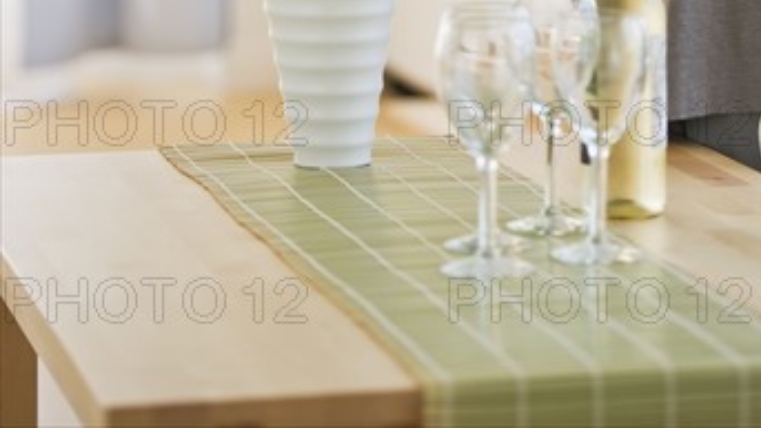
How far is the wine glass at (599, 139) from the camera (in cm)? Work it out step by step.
Opposite edges: (607, 11), (597, 267)
Real size: about 23.0 cm
Size in the image = sqrt((607 - 597)^2 + (267 - 11)^2) = 256 px
Focal length: about 2830 px
Distance from the camera = focal length * real size / size in the image = 2830 * 23.0 / 256 = 254.3 cm
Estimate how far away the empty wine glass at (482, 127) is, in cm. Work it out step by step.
Opposite edges: (484, 3), (484, 282)
Real size: about 24.4 cm
Size in the image = 282 - 3 = 279 px
Distance from the camera = focal length * real size / size in the image = 2830 * 24.4 / 279 = 247.5 cm
